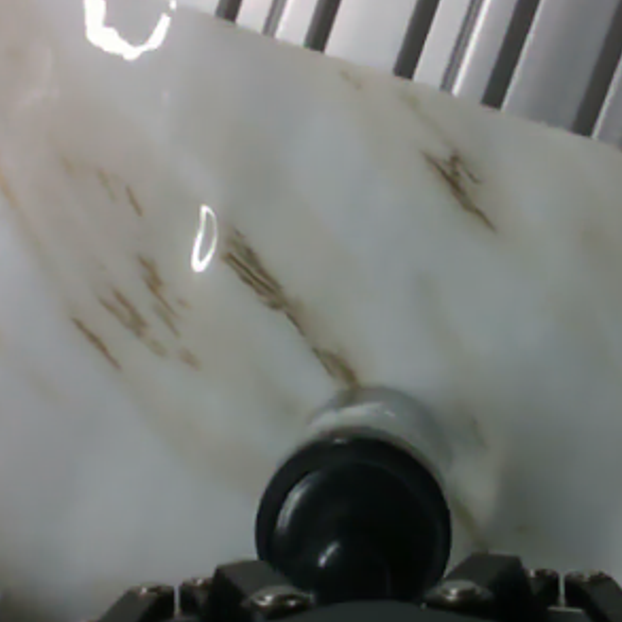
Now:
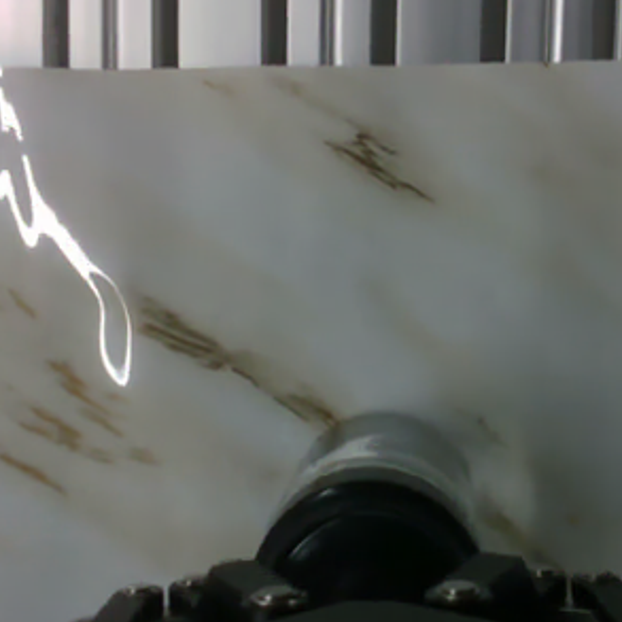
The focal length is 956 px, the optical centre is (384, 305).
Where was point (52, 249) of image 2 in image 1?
[172, 166]
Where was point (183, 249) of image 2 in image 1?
[279, 202]
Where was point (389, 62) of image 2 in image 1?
[497, 105]
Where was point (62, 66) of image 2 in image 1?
[230, 19]
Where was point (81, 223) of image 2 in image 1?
[205, 156]
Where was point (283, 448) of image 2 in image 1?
[306, 391]
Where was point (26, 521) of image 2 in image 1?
[77, 379]
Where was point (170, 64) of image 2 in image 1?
[319, 48]
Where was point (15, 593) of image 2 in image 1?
[48, 435]
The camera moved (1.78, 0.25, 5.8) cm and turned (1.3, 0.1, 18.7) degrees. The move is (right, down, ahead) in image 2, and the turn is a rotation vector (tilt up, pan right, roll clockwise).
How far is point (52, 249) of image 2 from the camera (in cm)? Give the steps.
Same point in image 1: (172, 166)
Lens distortion: small
With the camera's turn undone = (172, 166) rotated by (-1.3, -0.1, -18.7) degrees = (141, 263)
Parallax in x = 141 - 52 = 89 px
Pixels from centre = 141 - 384 = -243 px
Depth = (focal length * move right - pixels from centre * move ahead) / parallax = (956 * 1.78 - (-243) * 5.8) / 89 = (1701.68 - (-1409.4)) / 89 = 3111.08 / 89 = 35.0 cm
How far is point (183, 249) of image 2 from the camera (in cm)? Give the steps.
Same point in image 1: (279, 202)
Lens distortion: small
With the camera's turn undone = (279, 202) rotated by (-1.3, -0.1, -18.7) degrees = (254, 263)
Parallax in x = 254 - 183 = 71 px
Pixels from centre = 254 - 384 = -130 px
Depth = (focal length * move right - pixels from centre * move ahead) / parallax = (956 * 1.78 - (-130) * 5.8) / 71 = (1701.68 - (-754)) / 71 = 2455.68 / 71 = 34.6 cm
